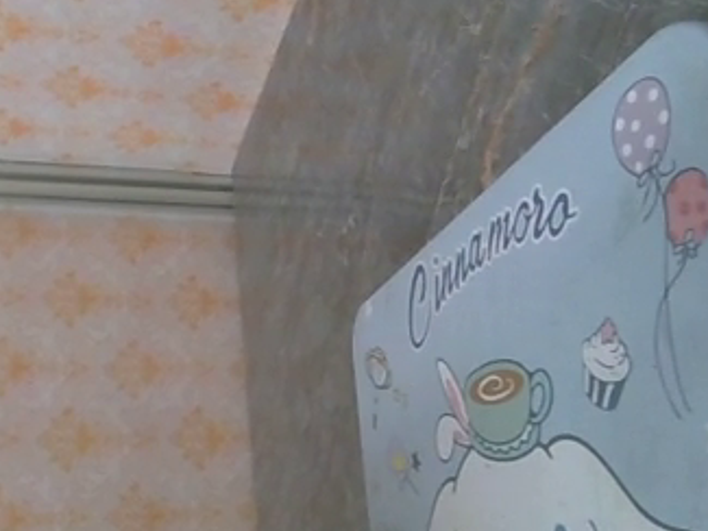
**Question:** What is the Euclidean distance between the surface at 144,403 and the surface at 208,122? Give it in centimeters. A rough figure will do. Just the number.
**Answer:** 28

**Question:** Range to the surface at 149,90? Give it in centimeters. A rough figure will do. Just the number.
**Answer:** 75

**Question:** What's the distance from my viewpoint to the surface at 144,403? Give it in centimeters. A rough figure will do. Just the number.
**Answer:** 80

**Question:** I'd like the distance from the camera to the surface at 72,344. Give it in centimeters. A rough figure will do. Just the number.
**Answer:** 80

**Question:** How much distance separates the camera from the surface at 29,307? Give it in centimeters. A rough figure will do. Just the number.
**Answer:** 80

